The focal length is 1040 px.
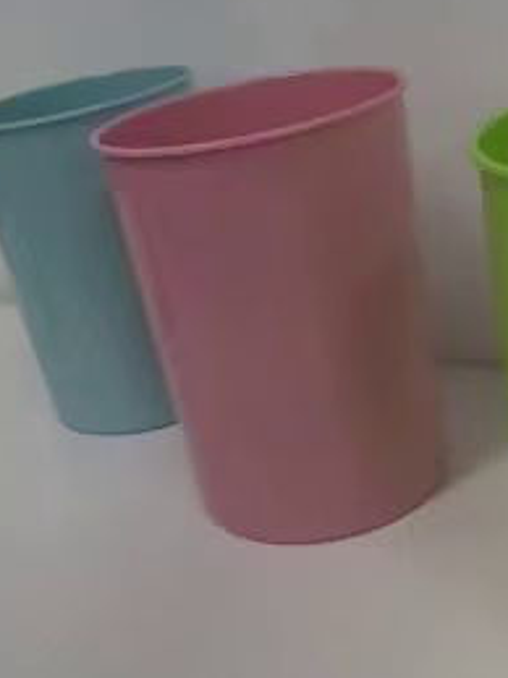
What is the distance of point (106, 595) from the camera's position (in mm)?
536

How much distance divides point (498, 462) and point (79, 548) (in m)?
0.24

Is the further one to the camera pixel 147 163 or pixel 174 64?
pixel 174 64

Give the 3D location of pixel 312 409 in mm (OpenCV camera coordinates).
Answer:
(29, 34, 498)

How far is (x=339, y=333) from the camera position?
18.99 inches

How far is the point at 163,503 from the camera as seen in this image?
0.60 metres

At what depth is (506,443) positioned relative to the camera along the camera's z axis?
0.58 m

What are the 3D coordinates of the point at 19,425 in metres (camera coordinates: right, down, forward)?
(-0.167, 0.062, 0.743)

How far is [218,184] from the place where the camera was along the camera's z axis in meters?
0.44

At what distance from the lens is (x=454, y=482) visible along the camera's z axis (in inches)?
22.18

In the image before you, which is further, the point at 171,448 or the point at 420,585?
the point at 171,448

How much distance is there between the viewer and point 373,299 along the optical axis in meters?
0.49

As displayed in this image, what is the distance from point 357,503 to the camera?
526mm

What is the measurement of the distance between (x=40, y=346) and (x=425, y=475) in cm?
27.9

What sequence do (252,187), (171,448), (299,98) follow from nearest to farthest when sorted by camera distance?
(252,187) → (299,98) → (171,448)

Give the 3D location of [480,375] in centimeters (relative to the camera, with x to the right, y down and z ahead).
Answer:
(14.9, 2.4, 67.5)

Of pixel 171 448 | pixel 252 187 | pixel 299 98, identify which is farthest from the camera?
pixel 171 448

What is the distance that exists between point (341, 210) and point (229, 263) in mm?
55

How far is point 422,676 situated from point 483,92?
0.32m

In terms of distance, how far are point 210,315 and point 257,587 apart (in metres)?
0.14

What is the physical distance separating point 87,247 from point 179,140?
0.10 metres

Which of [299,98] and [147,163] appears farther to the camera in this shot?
[299,98]

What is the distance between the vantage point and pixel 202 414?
52.6 cm
